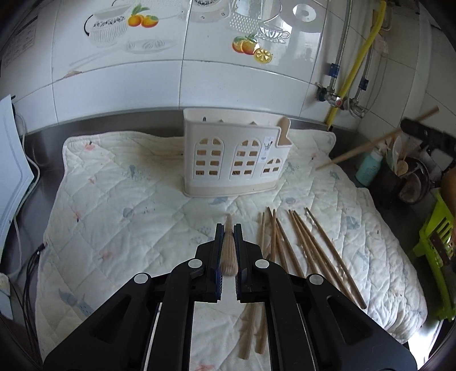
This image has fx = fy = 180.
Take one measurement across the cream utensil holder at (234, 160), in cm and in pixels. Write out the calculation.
Actual span ≈ 15.6 cm
Edge pixels: (237, 110), (237, 194)
Span in pixels = 194 − 110 = 84 px
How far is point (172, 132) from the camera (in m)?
0.36
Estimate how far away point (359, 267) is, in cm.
23.3
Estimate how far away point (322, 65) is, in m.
0.35
